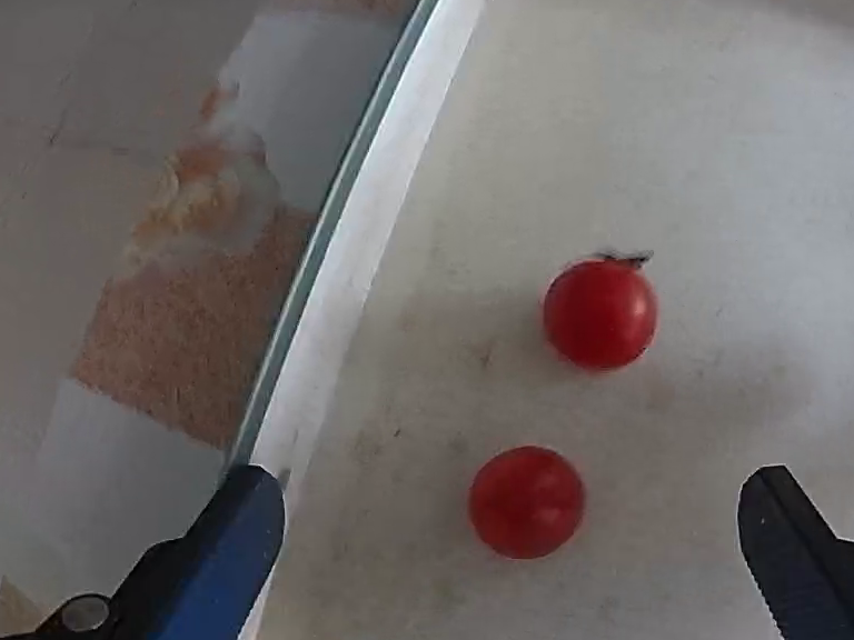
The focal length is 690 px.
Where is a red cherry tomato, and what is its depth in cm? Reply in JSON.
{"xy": [524, 505], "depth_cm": 11.9}
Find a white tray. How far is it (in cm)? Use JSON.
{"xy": [771, 103], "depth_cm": 17.0}
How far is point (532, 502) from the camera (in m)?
0.119
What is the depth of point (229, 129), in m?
0.182
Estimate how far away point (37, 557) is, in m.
0.140
